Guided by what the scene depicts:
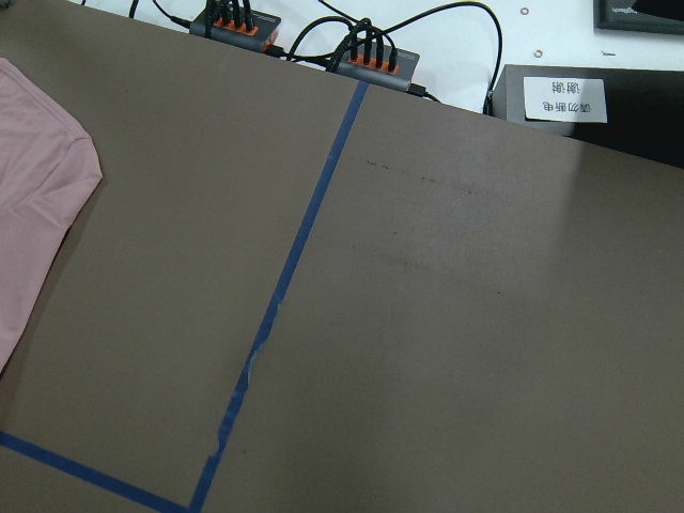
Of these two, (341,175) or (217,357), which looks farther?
(341,175)

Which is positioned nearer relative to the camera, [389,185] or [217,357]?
[217,357]

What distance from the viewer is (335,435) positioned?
389 millimetres

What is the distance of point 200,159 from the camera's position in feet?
1.50

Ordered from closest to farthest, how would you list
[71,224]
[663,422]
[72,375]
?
[663,422] → [72,375] → [71,224]

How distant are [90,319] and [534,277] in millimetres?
380

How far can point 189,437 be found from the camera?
39.2cm

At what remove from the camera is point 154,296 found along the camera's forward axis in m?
0.42

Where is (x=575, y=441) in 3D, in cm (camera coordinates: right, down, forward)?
(18.0, 14.5, 38.2)

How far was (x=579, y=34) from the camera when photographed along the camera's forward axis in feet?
1.94

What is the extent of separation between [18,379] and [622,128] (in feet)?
1.96

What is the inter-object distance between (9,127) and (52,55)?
8.7 centimetres

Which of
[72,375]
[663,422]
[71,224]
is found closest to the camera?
[663,422]

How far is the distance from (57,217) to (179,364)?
17.9 centimetres

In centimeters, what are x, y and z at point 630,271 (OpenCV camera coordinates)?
(24.2, 1.4, 41.6)

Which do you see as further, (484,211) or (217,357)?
(484,211)

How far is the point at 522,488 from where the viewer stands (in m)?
0.37

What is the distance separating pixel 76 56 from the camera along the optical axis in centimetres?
49.5

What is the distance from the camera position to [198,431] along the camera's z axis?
39.3cm

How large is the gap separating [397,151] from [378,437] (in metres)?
0.25

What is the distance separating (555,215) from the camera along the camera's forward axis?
0.43 metres

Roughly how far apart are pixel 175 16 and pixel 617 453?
0.65 meters

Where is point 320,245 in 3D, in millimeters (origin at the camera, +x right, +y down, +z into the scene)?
(-20, -8, 432)
